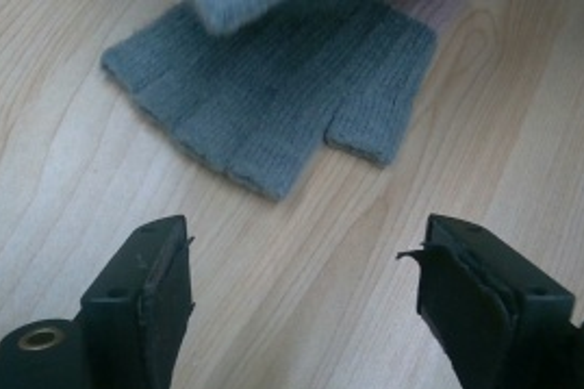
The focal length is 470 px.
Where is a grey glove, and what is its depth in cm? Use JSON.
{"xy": [276, 83], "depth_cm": 19.1}
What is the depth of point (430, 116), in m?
0.201
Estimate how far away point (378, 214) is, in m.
0.183
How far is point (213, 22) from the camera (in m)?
0.129
